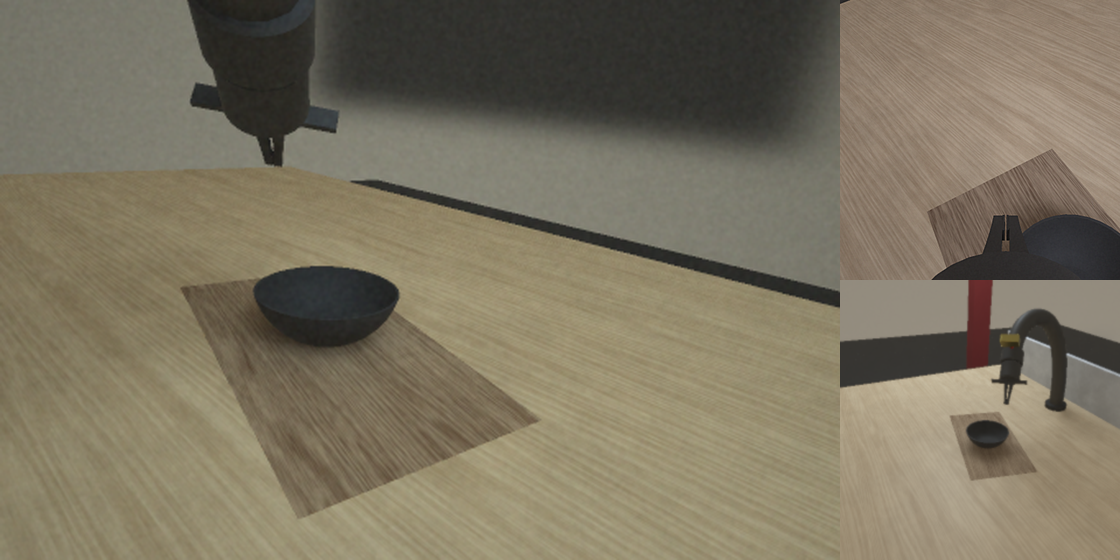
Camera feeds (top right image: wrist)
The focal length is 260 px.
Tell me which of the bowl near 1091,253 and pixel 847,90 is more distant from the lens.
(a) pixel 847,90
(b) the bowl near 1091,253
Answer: a
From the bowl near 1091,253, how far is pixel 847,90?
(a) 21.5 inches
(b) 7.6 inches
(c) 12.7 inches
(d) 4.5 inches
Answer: a
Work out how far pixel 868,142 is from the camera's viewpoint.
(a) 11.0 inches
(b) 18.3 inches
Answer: b
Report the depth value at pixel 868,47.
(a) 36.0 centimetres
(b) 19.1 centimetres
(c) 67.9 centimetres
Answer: c
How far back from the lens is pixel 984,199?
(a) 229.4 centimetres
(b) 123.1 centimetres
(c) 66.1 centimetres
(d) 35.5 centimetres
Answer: d
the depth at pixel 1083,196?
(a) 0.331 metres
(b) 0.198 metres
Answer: a
